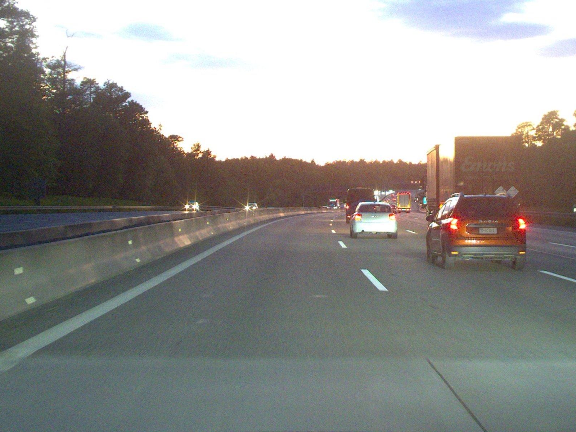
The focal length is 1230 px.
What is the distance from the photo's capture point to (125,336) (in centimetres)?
1376

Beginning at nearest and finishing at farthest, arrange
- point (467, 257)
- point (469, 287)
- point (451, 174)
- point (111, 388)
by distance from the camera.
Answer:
point (111, 388) < point (469, 287) < point (467, 257) < point (451, 174)

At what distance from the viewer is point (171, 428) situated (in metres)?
8.33

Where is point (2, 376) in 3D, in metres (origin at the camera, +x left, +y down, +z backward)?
(2.46, 1.37, -10.66)

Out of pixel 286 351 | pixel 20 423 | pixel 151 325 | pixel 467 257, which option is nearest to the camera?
pixel 20 423

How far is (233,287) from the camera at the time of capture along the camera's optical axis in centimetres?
2161

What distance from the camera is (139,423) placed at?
28.0ft

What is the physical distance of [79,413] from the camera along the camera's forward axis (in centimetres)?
888

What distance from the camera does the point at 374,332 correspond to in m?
14.5

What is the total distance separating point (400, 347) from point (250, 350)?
157cm

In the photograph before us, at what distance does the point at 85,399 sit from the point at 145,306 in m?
8.04

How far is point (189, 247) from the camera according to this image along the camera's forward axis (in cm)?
3578

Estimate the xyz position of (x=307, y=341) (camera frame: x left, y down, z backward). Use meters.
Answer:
(-0.21, 1.36, -13.51)

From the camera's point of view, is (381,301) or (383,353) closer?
(383,353)

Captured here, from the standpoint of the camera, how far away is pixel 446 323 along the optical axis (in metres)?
15.5

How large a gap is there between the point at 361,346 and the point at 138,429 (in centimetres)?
499

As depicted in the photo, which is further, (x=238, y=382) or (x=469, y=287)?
(x=469, y=287)

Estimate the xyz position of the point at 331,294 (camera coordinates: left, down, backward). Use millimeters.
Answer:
(-715, 1285, -20317)

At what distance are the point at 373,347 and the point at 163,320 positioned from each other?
3.71 metres

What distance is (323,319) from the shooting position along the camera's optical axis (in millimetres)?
15964

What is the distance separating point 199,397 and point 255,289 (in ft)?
38.4

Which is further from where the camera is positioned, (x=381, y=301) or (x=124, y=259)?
(x=124, y=259)

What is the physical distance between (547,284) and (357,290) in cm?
421
